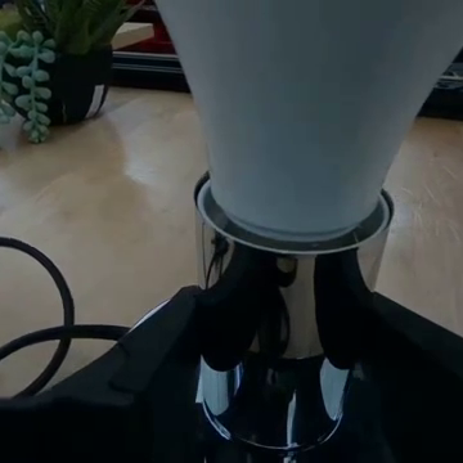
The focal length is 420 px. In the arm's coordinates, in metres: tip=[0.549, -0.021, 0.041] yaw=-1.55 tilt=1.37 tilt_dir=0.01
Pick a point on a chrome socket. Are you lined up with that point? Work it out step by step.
Chrome socket: at (292, 328)
Spot straight below the gripper: (265, 409)
Offset right in the image: about 0.001 m
Offset up in the image: about -0.019 m (measured in the arm's xy plane; from this camera angle, the point appears above the landing spot)
Image right, in the arm's axes = (cos(yaw), sin(yaw)) = (cos(-1.55), sin(-1.55)) = (0.021, -1.000)
Image up, in the arm's axes = (-sin(yaw), cos(yaw)) = (1.000, 0.021)
Move = offset right * image right + offset up * image up = 0.001 * (0.021, -1.000) + (-0.019) * (1.000, 0.021) = (-0.019, -0.001) m
Target = tip + move = (0.549, -0.021) + (-0.019, -0.001) = (0.530, -0.022) m
Distance to move = sqrt((-0.019)^2 + (-0.001)^2) = 0.019 m
Lined up (within 0.02 m)? 0.019 < 0.02, so yes
